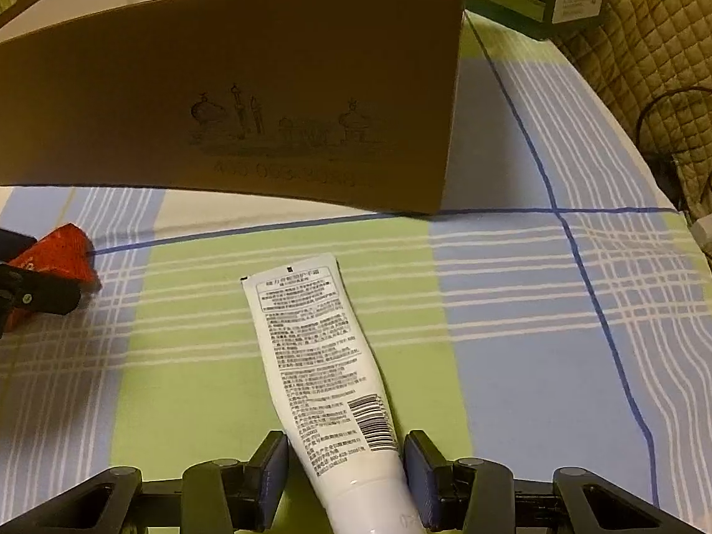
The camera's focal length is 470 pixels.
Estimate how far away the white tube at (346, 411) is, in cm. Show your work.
Real span ≈ 3.5 cm
Endpoints: (282, 430), (387, 399)
Apparent span = sqrt((387 - 282)^2 + (430 - 399)^2) = 109 px
Distance = focal length * real span / apparent span = 470 * 3.5 / 109 = 15.1 cm
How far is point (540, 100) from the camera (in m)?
0.284
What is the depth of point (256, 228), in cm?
23.3
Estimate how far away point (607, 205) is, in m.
0.230
